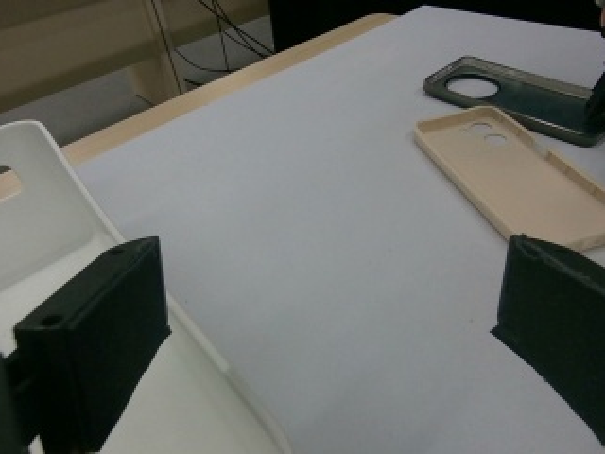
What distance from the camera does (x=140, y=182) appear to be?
35.7cm

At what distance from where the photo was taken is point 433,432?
184mm

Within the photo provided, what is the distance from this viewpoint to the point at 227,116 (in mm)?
432

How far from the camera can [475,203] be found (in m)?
0.289

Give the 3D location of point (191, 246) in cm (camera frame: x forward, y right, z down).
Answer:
(29.0, -7.8, 1.4)

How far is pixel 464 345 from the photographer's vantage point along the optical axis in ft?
0.702

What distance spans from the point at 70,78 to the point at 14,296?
1481mm

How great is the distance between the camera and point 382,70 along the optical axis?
1.556 ft

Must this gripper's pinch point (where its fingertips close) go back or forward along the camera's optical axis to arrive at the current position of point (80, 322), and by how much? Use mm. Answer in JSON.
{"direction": "back", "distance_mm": 51}

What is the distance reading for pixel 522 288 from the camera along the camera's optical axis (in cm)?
8.8

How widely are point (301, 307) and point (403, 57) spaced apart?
376mm

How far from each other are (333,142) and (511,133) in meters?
0.152

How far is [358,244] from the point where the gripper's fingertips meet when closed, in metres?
0.165

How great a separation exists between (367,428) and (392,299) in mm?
75

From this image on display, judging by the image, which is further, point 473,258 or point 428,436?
point 473,258

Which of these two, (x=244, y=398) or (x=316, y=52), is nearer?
(x=244, y=398)

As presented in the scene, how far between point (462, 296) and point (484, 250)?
0.137ft

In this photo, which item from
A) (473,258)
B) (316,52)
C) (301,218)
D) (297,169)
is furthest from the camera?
(316,52)

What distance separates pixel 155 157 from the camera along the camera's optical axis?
0.384 metres

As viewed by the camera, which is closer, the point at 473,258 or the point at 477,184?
the point at 473,258

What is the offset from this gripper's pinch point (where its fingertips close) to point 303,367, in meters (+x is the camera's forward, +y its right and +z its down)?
(0.100, -0.009, 0.066)

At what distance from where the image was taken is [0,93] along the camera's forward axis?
4.457 ft

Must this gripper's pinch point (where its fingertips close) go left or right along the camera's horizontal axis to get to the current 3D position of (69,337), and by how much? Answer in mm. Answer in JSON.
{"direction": "left", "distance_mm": 44}

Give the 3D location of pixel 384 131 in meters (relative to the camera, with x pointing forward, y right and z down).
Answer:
(0.376, 0.075, -0.087)

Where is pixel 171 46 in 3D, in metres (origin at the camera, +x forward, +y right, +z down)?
(1.617, -0.521, -0.715)

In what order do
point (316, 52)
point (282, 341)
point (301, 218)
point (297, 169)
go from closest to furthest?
point (282, 341), point (301, 218), point (297, 169), point (316, 52)

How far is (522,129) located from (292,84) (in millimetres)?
251
